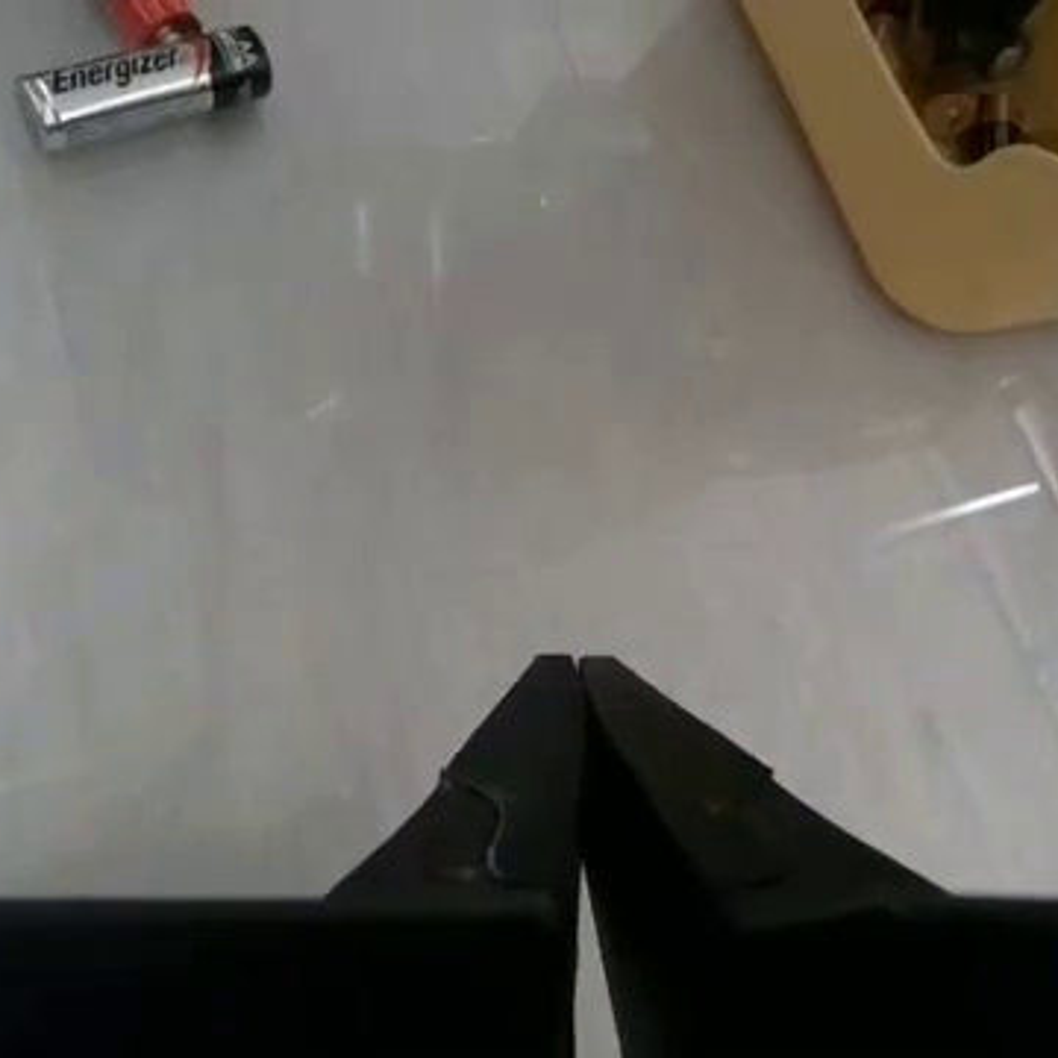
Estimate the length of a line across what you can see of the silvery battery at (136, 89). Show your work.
Physical size ≈ 4.9 cm
Opposite edges: (28, 117), (267, 57)
Apparent size = √((267 − 28)² + (117 − 57)²) = 246 px
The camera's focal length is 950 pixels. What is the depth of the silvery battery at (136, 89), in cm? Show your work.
Distance from the camera = focal length × physical size ÷ apparent size = 950 × 4.9 ÷ 246 = 18.9 cm
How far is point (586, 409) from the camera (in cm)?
20.3
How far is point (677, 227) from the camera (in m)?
0.232
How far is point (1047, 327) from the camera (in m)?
0.262
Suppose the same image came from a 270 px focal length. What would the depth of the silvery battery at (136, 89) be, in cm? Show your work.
Distance from the camera = focal length × physical size ÷ apparent size = 270 × 4.9 ÷ 246 = 5.4 cm
